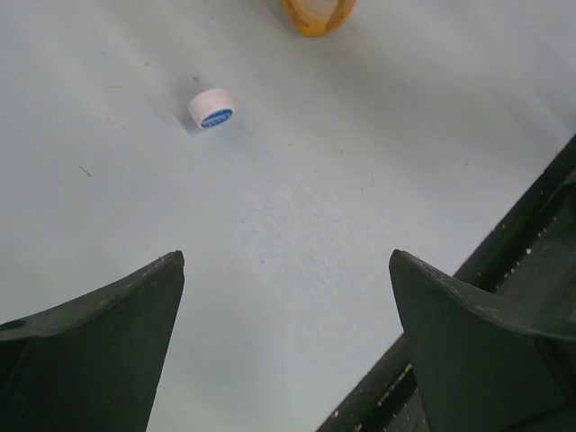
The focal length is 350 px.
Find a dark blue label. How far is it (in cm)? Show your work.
Pixel: (220, 116)
Endpoints: (201, 126), (231, 111)
Span in pixels = sqrt((231 - 201)**2 + (126 - 111)**2) = 34 px
Real span ~ 2.4 cm
Distance from the camera = focal length * real span / span in pixels = 350 * 2.4 / 34 = 24.7 cm
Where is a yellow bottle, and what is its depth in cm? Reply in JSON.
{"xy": [315, 17], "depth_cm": 26.7}
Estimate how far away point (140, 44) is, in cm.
26.4
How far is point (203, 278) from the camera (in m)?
0.240
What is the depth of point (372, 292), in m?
0.263
